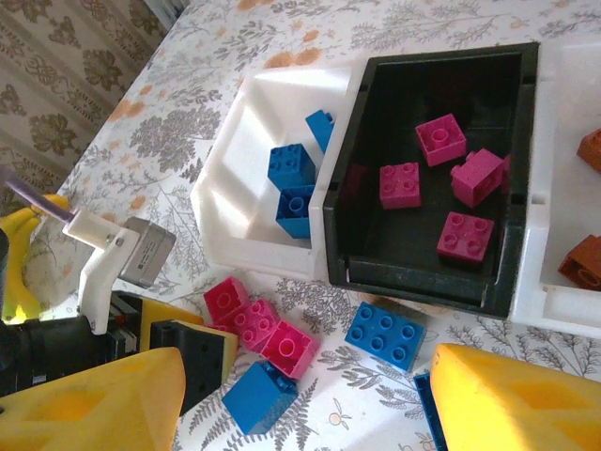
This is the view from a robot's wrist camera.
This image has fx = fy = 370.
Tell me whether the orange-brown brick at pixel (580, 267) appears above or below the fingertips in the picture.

The orange-brown brick at pixel (580, 267) appears above the fingertips in the picture.

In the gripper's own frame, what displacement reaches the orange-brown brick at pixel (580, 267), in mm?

Using the gripper's own axes, the move from the fingertips to the orange-brown brick at pixel (580, 267) is 172 millimetres to the right, 47 millimetres down and 122 millimetres forward.

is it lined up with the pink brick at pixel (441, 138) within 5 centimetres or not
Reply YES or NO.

NO.

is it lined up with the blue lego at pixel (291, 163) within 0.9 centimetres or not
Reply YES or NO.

NO.

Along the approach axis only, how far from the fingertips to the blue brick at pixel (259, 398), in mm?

The blue brick at pixel (259, 398) is 112 millimetres ahead.

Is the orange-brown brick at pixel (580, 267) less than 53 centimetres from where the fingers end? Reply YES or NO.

YES.

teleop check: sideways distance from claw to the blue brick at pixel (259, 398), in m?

Maybe 0.031 metres to the left.

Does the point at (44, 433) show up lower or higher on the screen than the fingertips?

In the picture, the point at (44, 433) appears lower than the fingertips.

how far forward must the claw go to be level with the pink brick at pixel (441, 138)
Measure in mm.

I'd say 240 millimetres.

